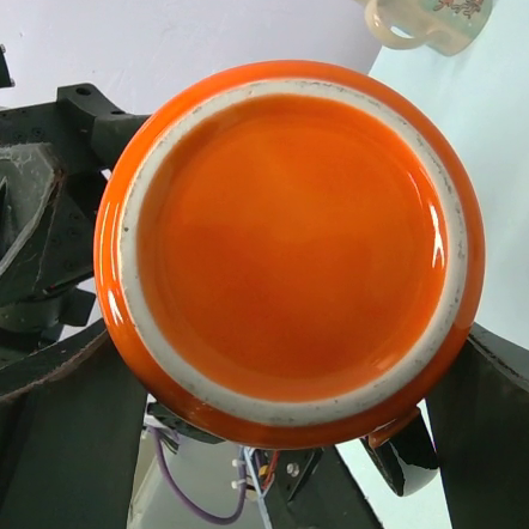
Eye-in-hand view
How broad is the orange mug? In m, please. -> 0.080
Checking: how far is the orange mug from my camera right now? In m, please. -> 0.098
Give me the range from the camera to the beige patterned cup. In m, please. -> 0.463
